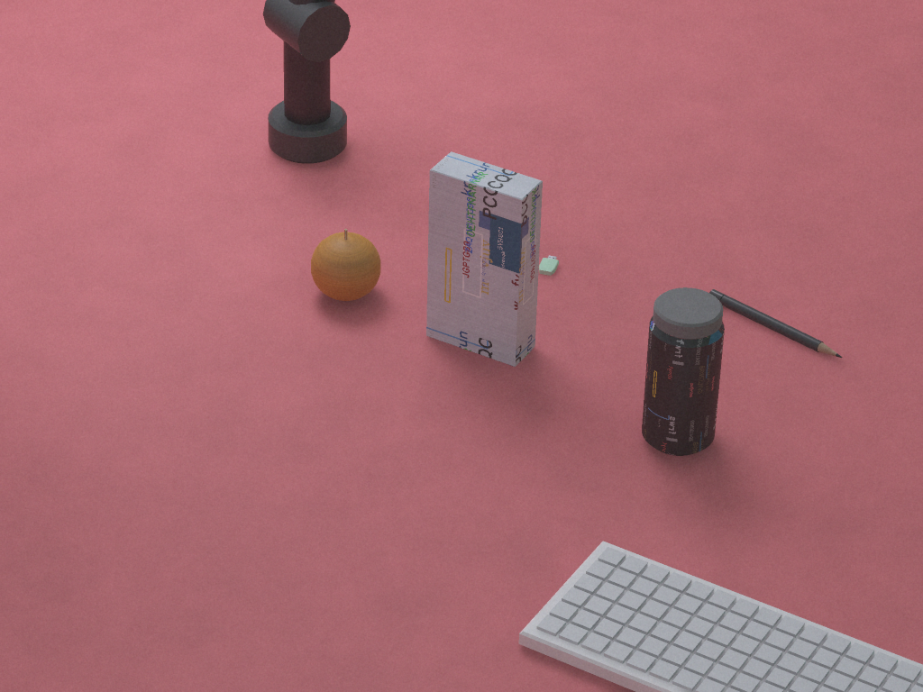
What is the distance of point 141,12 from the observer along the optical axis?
294.7 centimetres

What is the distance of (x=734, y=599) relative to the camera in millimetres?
2180

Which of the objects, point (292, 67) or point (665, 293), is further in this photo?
point (292, 67)

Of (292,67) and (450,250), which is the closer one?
(450,250)

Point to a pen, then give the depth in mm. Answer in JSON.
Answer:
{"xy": [773, 323], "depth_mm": 2498}

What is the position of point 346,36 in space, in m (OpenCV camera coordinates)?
(-0.106, -0.286, 2.659)

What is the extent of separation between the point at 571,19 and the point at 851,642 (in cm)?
99.7

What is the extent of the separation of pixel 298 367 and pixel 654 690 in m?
0.498

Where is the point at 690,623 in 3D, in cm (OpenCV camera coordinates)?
(17.2, 20.8, 215.6)

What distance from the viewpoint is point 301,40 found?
2.630m

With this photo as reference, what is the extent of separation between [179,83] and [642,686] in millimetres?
972

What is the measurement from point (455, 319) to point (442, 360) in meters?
0.037

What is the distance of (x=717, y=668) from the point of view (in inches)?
83.31

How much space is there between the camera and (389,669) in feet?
6.996

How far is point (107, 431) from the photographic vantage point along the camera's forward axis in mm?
2364

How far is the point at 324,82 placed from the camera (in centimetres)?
268.5

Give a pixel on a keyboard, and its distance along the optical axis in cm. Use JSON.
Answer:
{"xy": [699, 636], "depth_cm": 214.8}

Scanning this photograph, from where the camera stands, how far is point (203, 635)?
7.081 feet

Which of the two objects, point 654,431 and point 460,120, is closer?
point 654,431
